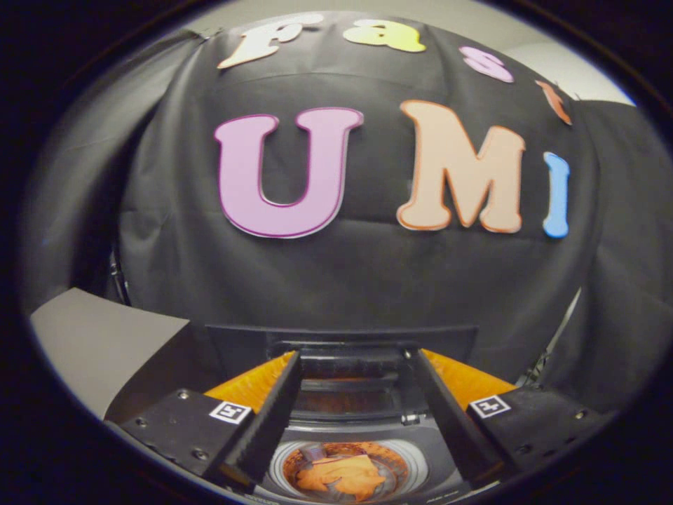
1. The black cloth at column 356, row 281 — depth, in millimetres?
480
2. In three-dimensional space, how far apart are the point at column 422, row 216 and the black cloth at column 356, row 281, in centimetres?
20.6
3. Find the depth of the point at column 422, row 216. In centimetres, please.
42.8
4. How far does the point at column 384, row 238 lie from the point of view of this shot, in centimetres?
45.5
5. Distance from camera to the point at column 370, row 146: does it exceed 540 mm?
No
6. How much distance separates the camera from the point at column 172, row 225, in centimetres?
44.7
